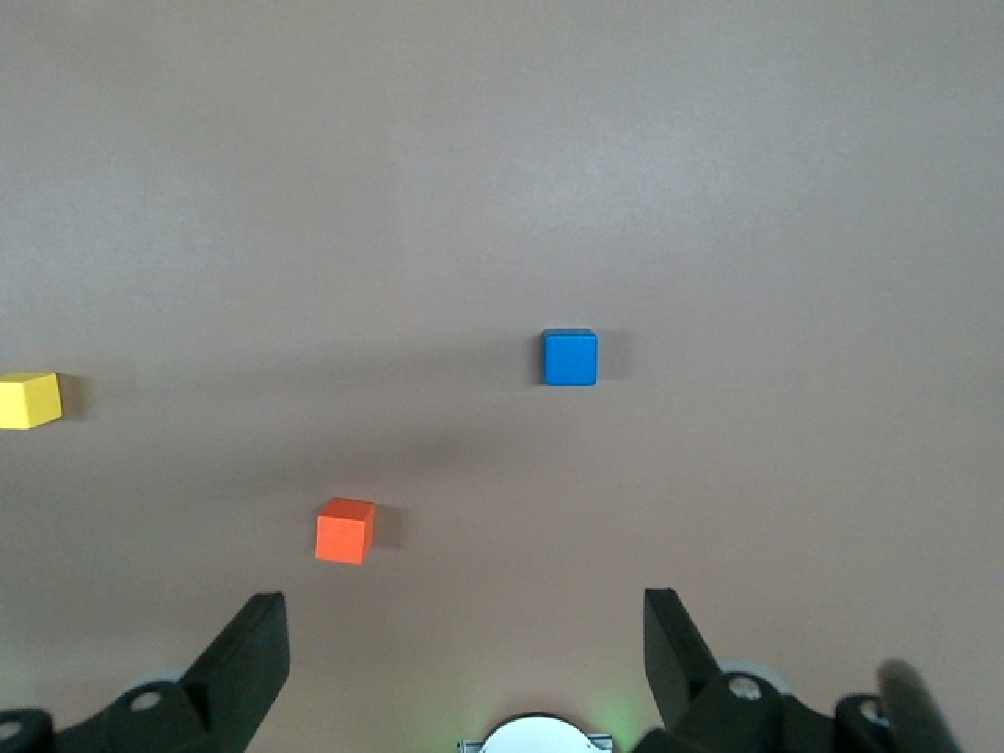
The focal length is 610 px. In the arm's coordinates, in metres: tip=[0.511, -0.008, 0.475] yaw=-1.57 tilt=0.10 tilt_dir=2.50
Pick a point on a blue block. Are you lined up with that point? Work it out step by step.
Blue block: pixel (568, 358)
Spot straight below the gripper: (517, 348)
Gap right in the image ≈ 0.051 m
Gap up in the image ≈ -0.004 m
Image right, in the arm's axes = (cos(yaw), sin(yaw)) = (cos(-1.57), sin(-1.57)) = (0.001, -1.000)
Image up, in the arm's axes = (-sin(yaw), cos(yaw)) = (1.000, 0.001)
Move = gap right × image right + gap up × image up = 0.051 × (0.001, -1.000) + (-0.004) × (1.000, 0.001) = (-0.004, -0.051) m
New position = tip + move = (0.511, -0.008) + (-0.004, -0.051) = (0.507, -0.059) m
Distance to move = √((-0.004)² + (-0.051)²) = 0.051 m
Lined up (within 0.02 m)? 0.051 ≥ 0.02, so no
